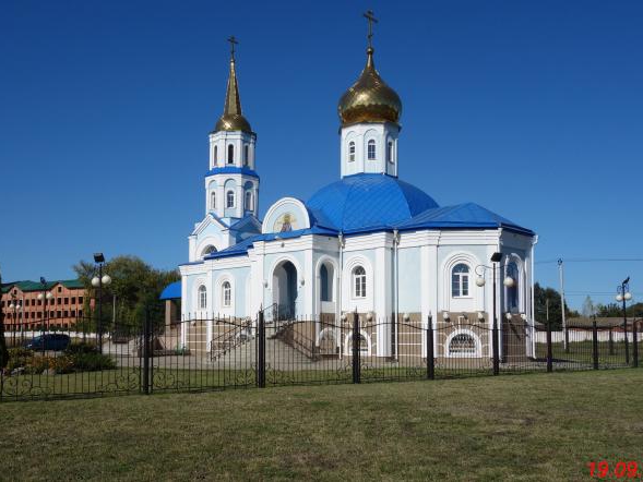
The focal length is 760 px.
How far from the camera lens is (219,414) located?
1169 cm

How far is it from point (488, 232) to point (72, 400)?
18557 millimetres

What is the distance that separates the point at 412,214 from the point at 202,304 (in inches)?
500

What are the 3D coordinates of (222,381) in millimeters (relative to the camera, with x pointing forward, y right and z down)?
(18556, -2431, 3432)

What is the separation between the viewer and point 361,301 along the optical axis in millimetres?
30609

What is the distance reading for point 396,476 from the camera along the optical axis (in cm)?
767

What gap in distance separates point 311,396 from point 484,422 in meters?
4.14

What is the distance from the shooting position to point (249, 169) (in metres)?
41.9

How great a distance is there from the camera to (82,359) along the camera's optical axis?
2192 centimetres

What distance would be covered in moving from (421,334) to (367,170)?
425 inches

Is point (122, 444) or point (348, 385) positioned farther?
point (348, 385)

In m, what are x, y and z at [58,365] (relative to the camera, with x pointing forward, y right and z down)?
(21.46, -7.47, 3.55)

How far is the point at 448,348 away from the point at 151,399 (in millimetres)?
15910

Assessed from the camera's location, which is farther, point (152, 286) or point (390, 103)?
point (152, 286)

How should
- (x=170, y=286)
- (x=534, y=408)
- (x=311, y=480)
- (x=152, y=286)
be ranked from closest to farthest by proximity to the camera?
(x=311, y=480)
(x=534, y=408)
(x=170, y=286)
(x=152, y=286)

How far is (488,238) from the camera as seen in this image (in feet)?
93.2

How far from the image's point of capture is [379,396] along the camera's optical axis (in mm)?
14184

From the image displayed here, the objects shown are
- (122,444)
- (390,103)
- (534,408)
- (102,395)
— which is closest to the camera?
(122,444)

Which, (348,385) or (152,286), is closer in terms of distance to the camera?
(348,385)

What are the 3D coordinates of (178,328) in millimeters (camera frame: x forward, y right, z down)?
(41875, -7904, 4857)

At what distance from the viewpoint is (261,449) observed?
891 centimetres

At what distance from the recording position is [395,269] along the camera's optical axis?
98.2ft

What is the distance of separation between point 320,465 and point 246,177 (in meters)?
34.2
